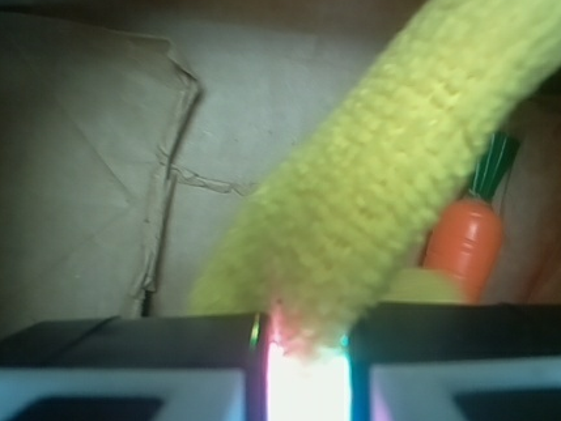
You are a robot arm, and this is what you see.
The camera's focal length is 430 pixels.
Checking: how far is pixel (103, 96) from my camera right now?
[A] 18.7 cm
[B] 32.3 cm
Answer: A
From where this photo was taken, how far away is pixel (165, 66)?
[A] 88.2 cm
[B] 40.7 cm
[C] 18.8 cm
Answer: C
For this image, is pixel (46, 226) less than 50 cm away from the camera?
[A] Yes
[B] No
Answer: A
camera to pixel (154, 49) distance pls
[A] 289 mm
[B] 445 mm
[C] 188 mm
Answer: C
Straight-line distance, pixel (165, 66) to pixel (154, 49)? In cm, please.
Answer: 0.9 cm
